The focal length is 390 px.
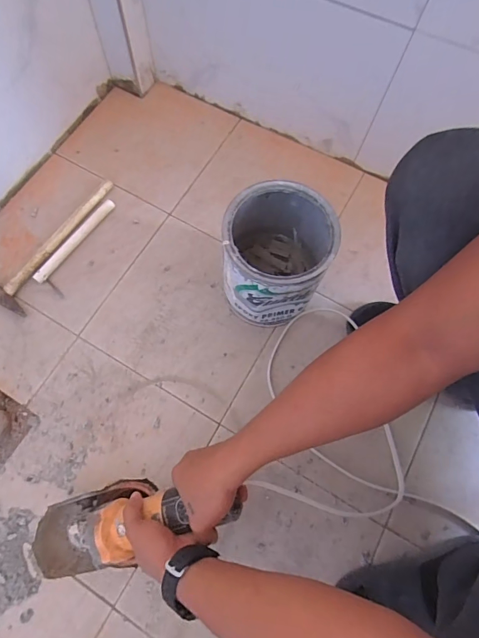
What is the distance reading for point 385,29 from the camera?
1.997 feet

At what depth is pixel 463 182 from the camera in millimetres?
323

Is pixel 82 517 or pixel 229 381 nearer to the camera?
pixel 82 517

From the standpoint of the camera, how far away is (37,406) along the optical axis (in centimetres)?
67.4

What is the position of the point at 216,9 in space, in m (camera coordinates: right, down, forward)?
(-0.047, -0.614, 0.752)

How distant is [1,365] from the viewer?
27.49 inches

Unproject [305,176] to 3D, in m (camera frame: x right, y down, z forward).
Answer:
(0.139, -0.307, 0.831)

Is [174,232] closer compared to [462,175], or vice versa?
[462,175]

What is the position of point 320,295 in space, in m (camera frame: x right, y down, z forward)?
(0.152, -0.045, 0.747)

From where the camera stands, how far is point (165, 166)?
843 mm

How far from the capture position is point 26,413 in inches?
26.54

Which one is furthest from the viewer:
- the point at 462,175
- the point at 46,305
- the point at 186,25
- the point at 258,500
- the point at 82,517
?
the point at 186,25

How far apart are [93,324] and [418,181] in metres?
0.588

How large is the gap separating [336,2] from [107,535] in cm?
85.0

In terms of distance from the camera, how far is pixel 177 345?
27.98 inches

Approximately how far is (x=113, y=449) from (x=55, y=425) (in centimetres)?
11.1

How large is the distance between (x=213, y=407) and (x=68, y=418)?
0.823 ft

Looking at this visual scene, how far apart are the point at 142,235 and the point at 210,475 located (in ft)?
1.701

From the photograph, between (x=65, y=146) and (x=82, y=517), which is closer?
(x=82, y=517)

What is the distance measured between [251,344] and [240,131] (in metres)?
0.497

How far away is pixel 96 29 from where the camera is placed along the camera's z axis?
0.831 metres

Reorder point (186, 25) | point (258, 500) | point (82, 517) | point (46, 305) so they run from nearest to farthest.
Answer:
point (82, 517)
point (258, 500)
point (46, 305)
point (186, 25)

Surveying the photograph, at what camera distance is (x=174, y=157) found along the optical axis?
2.800 ft
